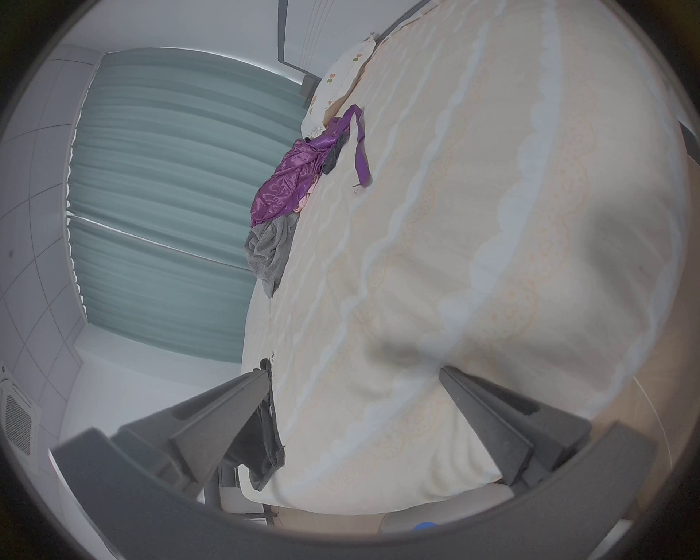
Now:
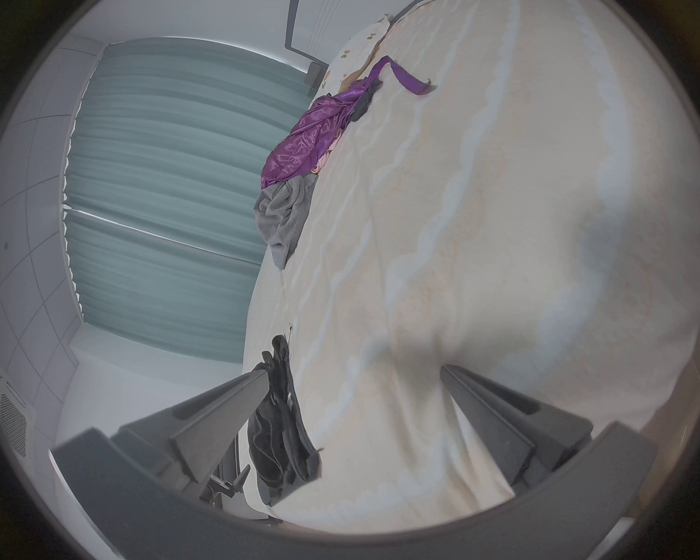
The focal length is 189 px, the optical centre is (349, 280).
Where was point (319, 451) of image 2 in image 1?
[284, 447]
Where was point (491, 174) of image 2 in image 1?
[361, 317]
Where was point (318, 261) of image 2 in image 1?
[289, 312]
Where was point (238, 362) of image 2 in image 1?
[237, 362]
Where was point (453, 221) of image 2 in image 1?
[340, 338]
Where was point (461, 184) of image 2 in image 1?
[349, 314]
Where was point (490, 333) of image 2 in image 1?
[340, 409]
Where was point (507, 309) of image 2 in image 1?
[346, 402]
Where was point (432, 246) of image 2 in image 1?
[331, 348]
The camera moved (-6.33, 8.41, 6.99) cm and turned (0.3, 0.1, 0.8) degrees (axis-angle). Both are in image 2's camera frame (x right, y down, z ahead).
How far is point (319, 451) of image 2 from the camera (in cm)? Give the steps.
Match in image 1: (284, 447)
Lens distortion: too large to triangulate
Depth by eye ≈ 14.0 cm
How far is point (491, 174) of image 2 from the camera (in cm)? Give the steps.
Match in image 1: (361, 317)
Lens distortion: too large to triangulate
Depth by eye ≈ 7.5 cm
